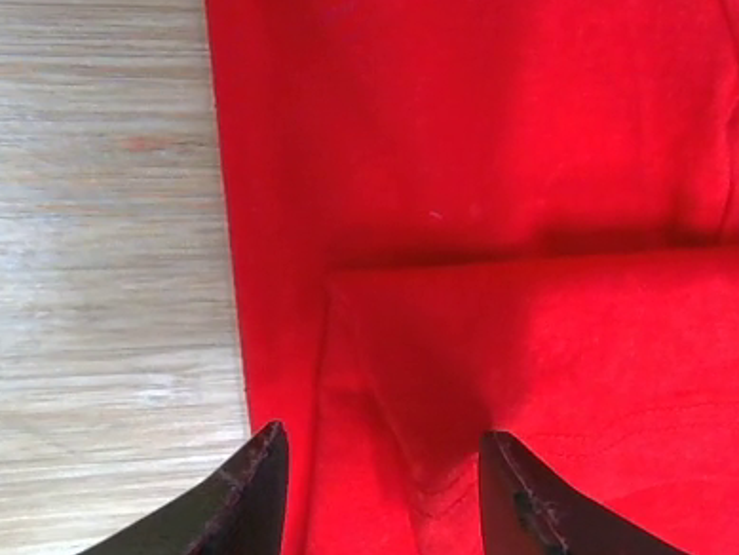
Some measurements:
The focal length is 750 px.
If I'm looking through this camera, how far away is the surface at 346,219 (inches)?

Close to 5.9 inches.

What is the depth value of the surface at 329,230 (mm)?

Somewhere near 150 millimetres.

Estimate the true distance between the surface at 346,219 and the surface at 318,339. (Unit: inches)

Looks like 1.1 inches.

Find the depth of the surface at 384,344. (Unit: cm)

Its depth is about 14.9 centimetres.

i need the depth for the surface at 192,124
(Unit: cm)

The depth is 14.2 centimetres.

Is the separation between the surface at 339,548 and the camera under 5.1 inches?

no

